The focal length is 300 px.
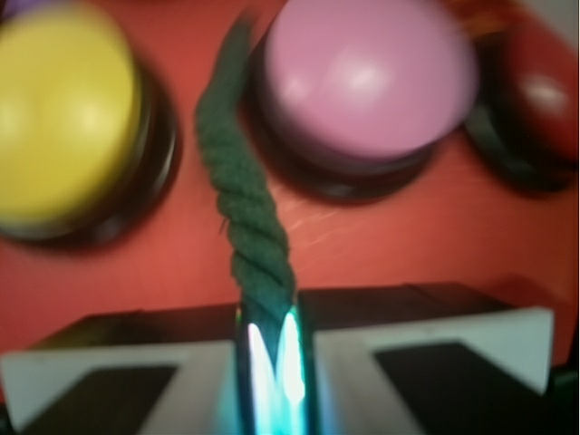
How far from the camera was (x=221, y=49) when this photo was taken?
13.2cm

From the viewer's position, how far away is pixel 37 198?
8.4 centimetres

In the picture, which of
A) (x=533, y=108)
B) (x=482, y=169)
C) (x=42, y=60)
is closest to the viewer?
(x=42, y=60)

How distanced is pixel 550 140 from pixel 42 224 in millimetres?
187

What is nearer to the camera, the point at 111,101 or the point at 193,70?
the point at 111,101

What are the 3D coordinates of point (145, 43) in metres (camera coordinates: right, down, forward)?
(-0.060, -0.082, 0.131)

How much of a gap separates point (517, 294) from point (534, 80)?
9.3cm

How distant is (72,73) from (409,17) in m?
0.119

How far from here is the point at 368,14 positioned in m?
0.102

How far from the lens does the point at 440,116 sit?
0.332 feet

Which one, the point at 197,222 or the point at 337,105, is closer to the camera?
the point at 337,105

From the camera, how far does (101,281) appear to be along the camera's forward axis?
4.43 inches

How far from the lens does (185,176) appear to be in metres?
0.122

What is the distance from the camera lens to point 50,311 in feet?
0.356

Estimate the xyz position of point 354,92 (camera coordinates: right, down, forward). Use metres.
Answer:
(0.026, -0.042, 0.097)

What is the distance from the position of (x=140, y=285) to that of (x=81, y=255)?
0.026 m

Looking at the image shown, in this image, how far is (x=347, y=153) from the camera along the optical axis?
0.097 m

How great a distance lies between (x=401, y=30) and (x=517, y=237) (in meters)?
0.109

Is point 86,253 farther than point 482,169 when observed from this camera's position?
No

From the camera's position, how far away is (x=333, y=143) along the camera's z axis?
3.78 inches

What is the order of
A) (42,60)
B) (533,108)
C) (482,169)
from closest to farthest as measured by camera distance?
1. (42,60)
2. (533,108)
3. (482,169)

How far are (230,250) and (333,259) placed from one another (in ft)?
0.139

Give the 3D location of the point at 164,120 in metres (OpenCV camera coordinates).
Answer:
(-0.041, -0.037, 0.108)
